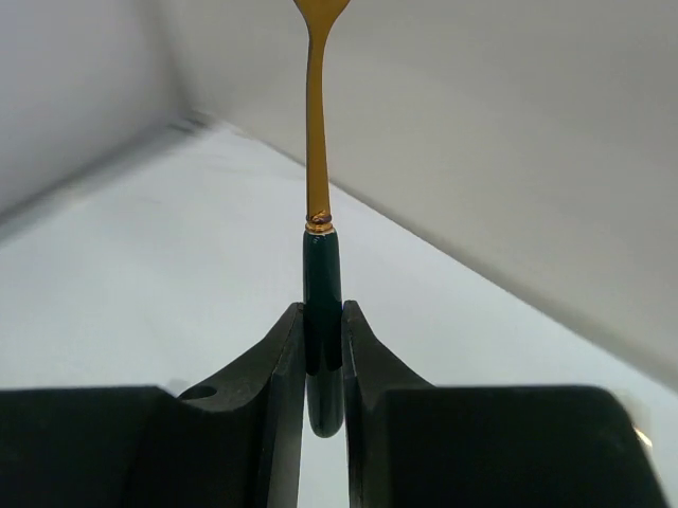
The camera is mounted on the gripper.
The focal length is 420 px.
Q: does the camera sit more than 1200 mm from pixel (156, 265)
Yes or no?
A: no
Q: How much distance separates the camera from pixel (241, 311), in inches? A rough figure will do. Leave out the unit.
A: 20
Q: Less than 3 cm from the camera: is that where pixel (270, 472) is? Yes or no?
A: no
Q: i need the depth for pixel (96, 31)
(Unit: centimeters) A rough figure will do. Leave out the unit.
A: 65
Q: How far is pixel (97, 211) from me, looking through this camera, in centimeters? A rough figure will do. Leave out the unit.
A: 63
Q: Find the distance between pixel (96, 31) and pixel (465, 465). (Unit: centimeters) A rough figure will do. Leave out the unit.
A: 82
